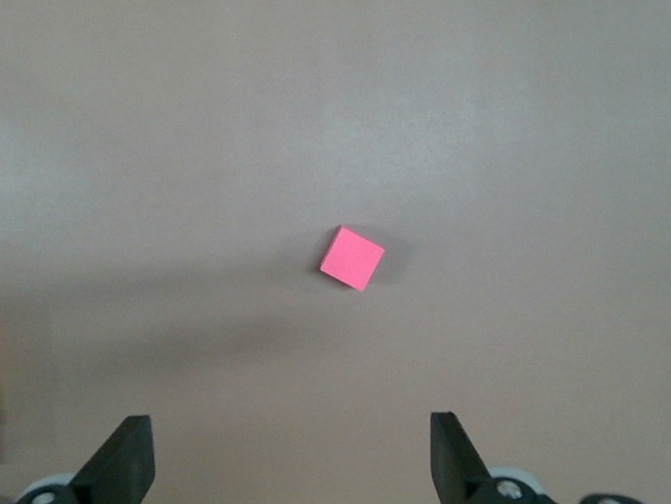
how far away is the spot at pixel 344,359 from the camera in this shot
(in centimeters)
65.7 cm
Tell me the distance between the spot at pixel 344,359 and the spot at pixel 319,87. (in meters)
0.368 m
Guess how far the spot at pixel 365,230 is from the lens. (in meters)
0.637 m
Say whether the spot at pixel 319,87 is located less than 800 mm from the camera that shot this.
Yep
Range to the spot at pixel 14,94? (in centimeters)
60.3 cm
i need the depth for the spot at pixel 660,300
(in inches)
26.0 in
